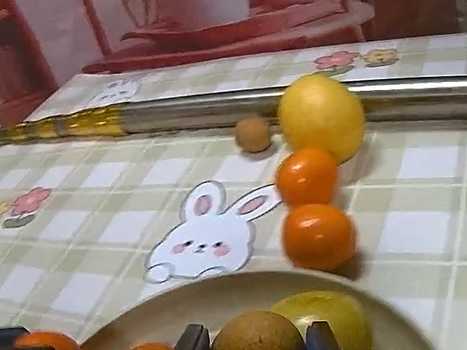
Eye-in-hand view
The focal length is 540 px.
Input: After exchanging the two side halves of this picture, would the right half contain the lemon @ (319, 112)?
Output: No.
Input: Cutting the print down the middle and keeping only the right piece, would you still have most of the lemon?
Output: Yes.
